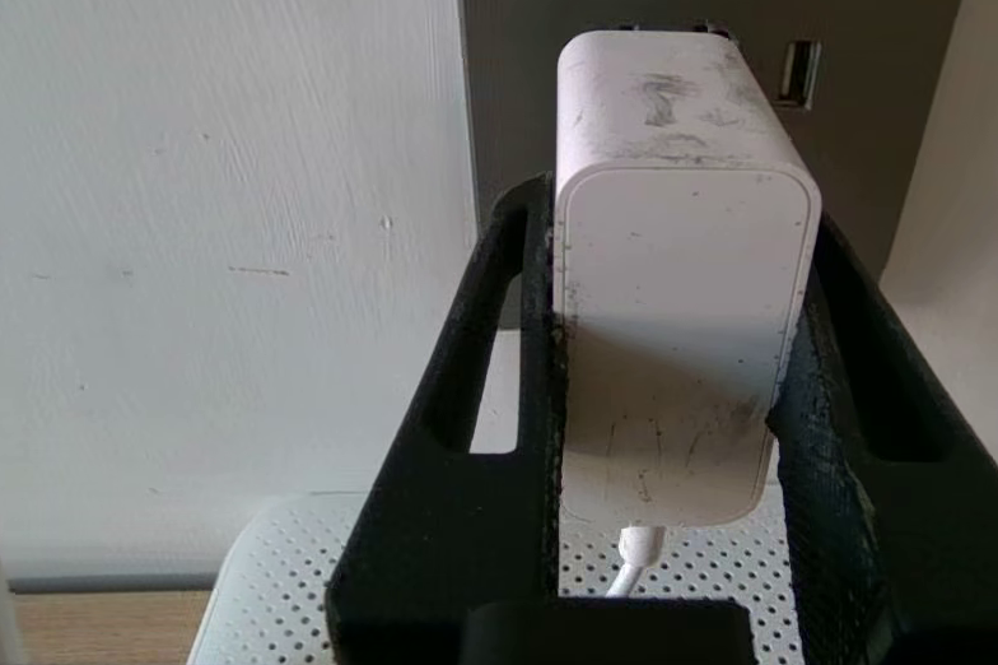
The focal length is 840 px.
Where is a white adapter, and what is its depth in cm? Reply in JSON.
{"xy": [690, 204], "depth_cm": 9.0}
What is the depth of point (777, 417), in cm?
10.2
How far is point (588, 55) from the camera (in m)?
0.12
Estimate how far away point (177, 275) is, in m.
0.18
